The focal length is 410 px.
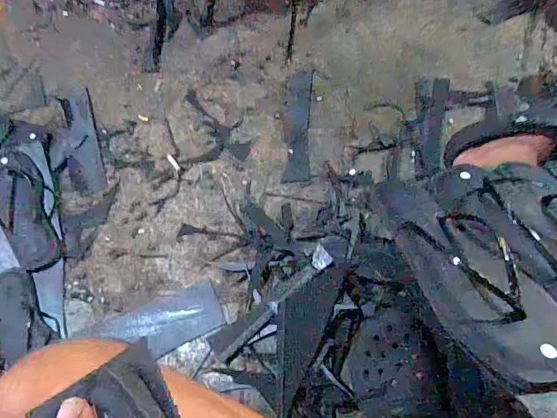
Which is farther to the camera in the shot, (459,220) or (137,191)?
(137,191)

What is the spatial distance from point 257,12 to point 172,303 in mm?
631

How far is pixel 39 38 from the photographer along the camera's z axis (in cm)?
98.7

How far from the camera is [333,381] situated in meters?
0.516

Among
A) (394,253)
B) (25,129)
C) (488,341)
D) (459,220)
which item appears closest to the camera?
(488,341)

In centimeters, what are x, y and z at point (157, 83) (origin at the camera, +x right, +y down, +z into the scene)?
(-25.4, -26.4, 86.5)

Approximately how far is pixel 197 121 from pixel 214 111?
0.124ft

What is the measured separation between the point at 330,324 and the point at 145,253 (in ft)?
1.098

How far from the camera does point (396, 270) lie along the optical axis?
21.45 inches

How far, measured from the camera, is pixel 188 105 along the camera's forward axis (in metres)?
0.835

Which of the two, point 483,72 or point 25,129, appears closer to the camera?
point 483,72

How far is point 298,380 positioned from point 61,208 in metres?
0.525

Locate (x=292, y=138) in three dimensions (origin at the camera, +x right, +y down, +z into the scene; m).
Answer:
(0.025, -0.128, 0.750)

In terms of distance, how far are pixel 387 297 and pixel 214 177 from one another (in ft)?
1.225

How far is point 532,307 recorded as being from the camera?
1.256 ft

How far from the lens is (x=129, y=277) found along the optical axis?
0.676m

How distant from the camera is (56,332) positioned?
0.630 meters

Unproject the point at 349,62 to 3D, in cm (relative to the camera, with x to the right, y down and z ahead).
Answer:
(13.8, -28.4, 79.8)

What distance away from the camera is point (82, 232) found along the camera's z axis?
730 millimetres

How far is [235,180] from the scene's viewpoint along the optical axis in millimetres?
732

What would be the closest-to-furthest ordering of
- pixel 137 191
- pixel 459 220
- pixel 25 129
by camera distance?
pixel 459 220 → pixel 137 191 → pixel 25 129

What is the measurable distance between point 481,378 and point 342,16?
0.721m

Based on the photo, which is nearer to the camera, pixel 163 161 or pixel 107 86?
pixel 163 161
